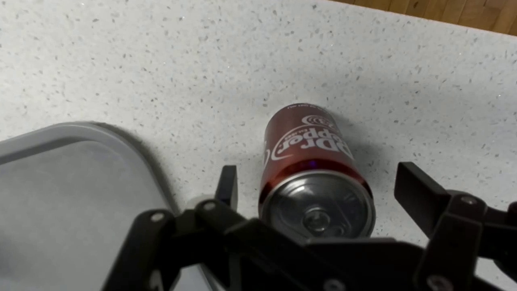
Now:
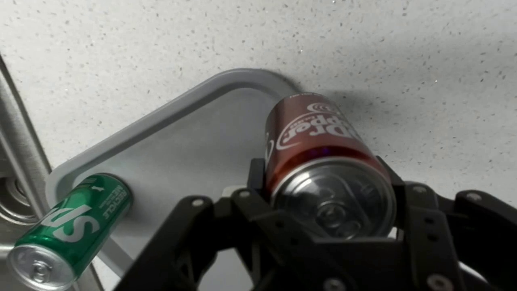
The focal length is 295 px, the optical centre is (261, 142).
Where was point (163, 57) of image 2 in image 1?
[4, 91]
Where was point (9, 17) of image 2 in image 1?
out of view
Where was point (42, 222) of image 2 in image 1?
out of view
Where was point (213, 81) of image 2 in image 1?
[52, 130]
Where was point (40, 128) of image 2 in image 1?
out of view
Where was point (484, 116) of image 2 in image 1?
hidden
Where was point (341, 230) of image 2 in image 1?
moved
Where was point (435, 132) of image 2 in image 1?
hidden
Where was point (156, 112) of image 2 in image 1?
out of view
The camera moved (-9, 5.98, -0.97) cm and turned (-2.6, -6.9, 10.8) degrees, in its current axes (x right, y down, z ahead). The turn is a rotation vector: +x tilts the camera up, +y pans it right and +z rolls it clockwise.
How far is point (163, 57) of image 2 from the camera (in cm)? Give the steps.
Same point in image 1: (4, 91)
Lens distortion: small
Corrected for the turn = (4, 91) rotated by (2.6, 6.9, -10.8) degrees = (54, 124)
Shift in x = 54 − 163 = -109 px
Pixels from centre = 54 − 261 = -207 px
Depth = (focal length × move right − pixels from centre × move ahead) / shift = (295 × (-9) − (-207) × (-0.97)) / (-109) = (-2655 − 200.79) / (-109) = -2855.79 / (-109) = 26.2 cm
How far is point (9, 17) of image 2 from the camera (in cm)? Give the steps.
Same point in image 1: out of view, so can't triangulate
Estimated depth ≈ 25.6 cm
